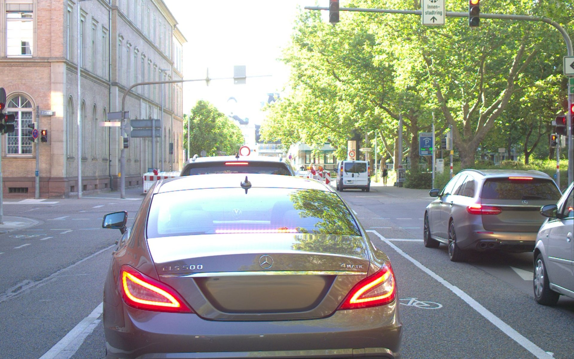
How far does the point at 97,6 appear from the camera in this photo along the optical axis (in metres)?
50.0

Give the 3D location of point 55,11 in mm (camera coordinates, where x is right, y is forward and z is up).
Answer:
(-9943, 44270, 7047)

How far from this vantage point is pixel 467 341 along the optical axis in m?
8.98

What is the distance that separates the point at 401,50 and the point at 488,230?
134ft

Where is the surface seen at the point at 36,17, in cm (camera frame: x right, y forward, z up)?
(-1081, 4452, 684)

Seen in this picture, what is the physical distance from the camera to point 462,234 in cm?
1555

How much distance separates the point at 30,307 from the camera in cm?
1112

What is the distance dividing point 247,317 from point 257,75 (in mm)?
42442

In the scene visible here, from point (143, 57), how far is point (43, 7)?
19487mm

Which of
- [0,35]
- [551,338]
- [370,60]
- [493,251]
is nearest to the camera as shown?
[551,338]

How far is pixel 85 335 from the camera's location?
920cm

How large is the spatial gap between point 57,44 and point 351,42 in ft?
107

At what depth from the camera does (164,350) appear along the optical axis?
5.60 metres

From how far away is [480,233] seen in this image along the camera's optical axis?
1527 centimetres

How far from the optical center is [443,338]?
29.6 feet

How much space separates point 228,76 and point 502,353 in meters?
40.0

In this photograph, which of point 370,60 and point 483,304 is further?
point 370,60

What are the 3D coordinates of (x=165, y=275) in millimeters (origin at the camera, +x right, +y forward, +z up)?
(-658, 5624, -542)

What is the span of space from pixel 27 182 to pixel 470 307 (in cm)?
3578

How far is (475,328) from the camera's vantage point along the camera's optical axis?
31.7 feet

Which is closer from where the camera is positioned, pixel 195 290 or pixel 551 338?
pixel 195 290

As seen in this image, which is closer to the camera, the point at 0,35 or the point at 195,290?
the point at 195,290

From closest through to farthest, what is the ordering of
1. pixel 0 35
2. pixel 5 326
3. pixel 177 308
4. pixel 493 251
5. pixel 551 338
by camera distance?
pixel 177 308, pixel 551 338, pixel 5 326, pixel 493 251, pixel 0 35
